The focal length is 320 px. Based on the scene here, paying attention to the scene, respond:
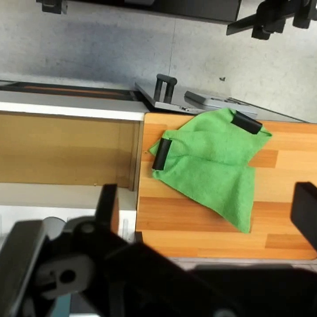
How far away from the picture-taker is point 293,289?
3.53 inches

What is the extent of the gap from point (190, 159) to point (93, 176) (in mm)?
211

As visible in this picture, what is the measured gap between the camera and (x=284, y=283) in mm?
91

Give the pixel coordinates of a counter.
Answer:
(315, 154)

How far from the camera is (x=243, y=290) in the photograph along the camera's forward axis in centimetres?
8.7

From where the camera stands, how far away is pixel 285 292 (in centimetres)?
8.8

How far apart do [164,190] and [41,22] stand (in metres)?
0.73

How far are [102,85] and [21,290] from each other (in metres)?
1.01

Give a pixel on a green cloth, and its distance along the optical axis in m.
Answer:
(210, 162), 0.503 m

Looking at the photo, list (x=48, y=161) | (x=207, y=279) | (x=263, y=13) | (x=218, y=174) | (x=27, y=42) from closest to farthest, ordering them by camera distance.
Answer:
(x=207, y=279)
(x=263, y=13)
(x=218, y=174)
(x=48, y=161)
(x=27, y=42)

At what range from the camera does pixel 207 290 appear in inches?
3.02

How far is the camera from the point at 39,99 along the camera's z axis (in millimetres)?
543

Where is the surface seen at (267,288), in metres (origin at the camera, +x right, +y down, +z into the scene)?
(0.030, 0.036, 0.090)

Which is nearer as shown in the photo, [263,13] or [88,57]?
[263,13]

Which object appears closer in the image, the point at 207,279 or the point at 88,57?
the point at 207,279

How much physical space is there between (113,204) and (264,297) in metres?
0.07

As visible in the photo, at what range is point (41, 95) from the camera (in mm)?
585

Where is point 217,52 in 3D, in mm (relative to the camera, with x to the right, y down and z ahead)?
(189, -344, 1054)

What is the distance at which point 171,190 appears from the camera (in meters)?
0.54
